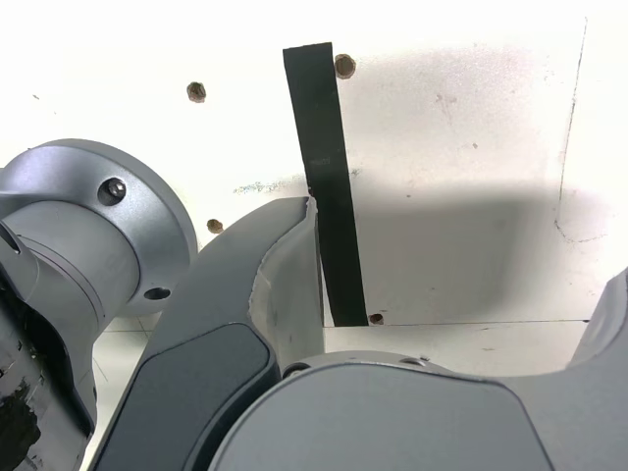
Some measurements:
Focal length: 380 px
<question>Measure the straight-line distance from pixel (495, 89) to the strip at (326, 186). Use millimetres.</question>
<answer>distance from pixel (495, 89) to the strip at (326, 186) is roughly 80 millimetres</answer>
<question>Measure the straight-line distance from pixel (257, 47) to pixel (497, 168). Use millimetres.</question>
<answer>distance from pixel (257, 47) to pixel (497, 168) is roughly 113 millimetres</answer>
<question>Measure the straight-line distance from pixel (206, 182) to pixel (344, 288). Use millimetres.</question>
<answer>distance from pixel (206, 182) to pixel (344, 288) is roughly 92 millimetres</answer>
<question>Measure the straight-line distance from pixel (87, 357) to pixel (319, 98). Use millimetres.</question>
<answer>distance from pixel (87, 357) to pixel (319, 98) is roughly 144 millimetres</answer>
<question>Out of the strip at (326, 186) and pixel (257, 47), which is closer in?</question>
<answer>When the strip at (326, 186) and pixel (257, 47) are compared by distance to the camera, the closer is pixel (257, 47).</answer>
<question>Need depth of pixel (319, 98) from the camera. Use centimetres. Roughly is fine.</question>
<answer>The distance from the camera to pixel (319, 98) is 16 centimetres.</answer>
